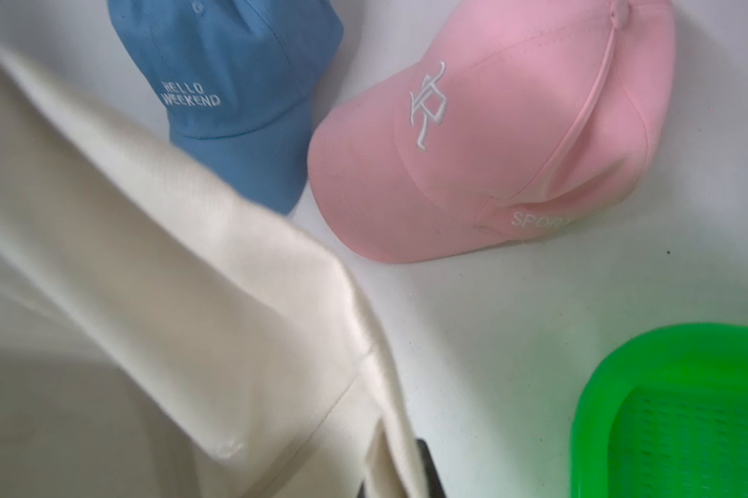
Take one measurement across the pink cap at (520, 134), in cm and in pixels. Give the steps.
Real span ≈ 15.6 cm
Edge pixels: (435, 38), (590, 213)
Apparent span = √((590 − 435)² + (213 − 38)²) = 234 px
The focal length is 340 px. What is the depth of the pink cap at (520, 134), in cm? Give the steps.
Distance = focal length × real span / apparent span = 340 × 15.6 / 234 = 22.7 cm
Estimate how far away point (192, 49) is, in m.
0.25
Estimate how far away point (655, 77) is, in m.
0.20
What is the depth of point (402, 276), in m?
0.29
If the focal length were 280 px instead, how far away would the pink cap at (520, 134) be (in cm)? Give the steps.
Distance = focal length × real span / apparent span = 280 × 15.6 / 234 = 18.7 cm
